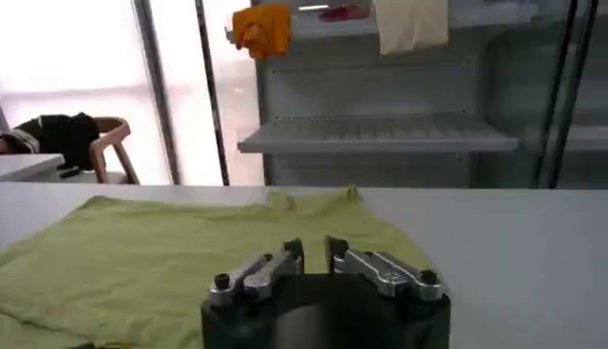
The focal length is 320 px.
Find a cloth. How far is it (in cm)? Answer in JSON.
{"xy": [262, 22], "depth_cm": 94.7}
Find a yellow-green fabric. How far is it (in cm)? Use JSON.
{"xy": [106, 279], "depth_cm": 33.1}
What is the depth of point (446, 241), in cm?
35.9
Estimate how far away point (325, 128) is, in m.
1.20
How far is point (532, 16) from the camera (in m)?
0.85
